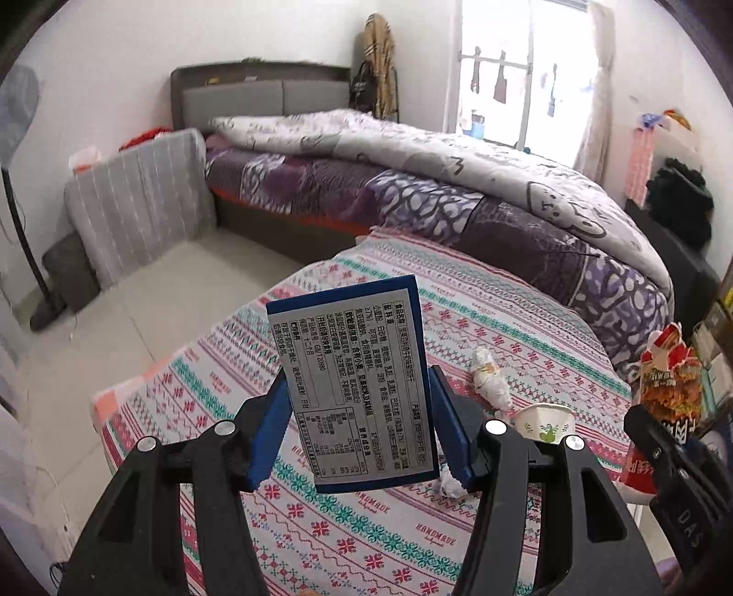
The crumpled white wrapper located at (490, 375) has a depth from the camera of 28.6 centimetres.
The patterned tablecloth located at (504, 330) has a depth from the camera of 36.3 centimetres.
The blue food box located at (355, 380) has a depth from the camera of 10.3 centimetres.
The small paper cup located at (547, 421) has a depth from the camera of 22.3 centimetres.
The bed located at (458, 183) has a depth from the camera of 60.4 centimetres.
